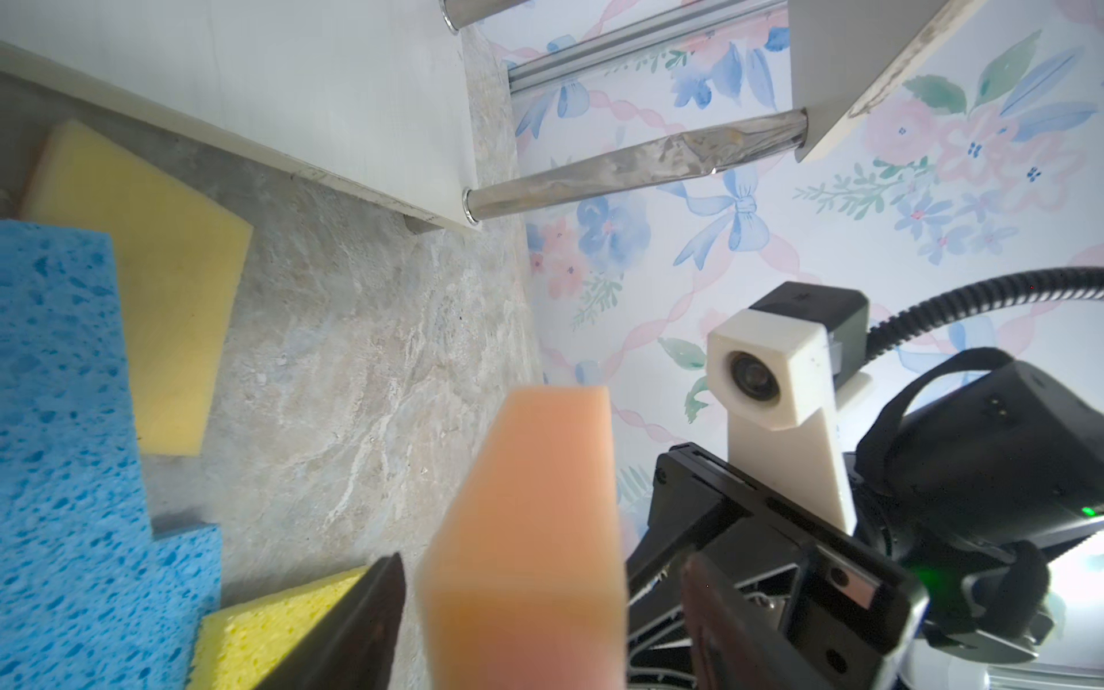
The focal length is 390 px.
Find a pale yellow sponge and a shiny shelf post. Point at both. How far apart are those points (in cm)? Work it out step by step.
Pale yellow sponge: at (250, 633), depth ≈ 18.8 cm
Shiny shelf post: at (703, 152), depth ≈ 28.8 cm
Offset across the image ≈ 37.5 cm
Depth offset = 28.8 - 18.8 = 10.0 cm
Distance = √(offset across the image² + depth offset²) = √(37.5² + 10.0²) = 38.8 cm
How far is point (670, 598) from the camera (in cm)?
13.1
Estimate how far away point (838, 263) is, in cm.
61.2
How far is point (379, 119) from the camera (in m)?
0.249
